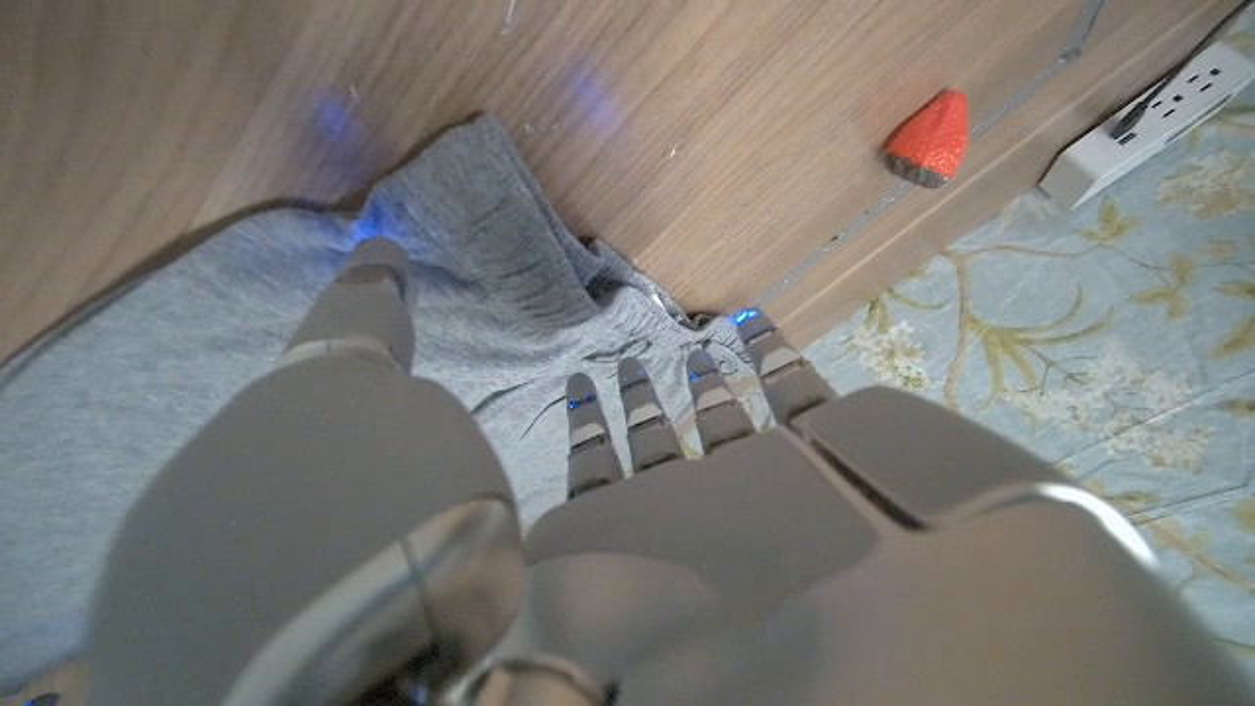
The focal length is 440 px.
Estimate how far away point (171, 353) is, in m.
0.16
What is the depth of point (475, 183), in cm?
16.0
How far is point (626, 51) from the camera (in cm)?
15.5
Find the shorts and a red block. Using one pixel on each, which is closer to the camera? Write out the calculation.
Shorts: pixel (491, 295), depth ≈ 20.3 cm
Red block: pixel (928, 134), depth ≈ 26.5 cm
Compare the depths: 20.3 < 26.5
Closer: shorts
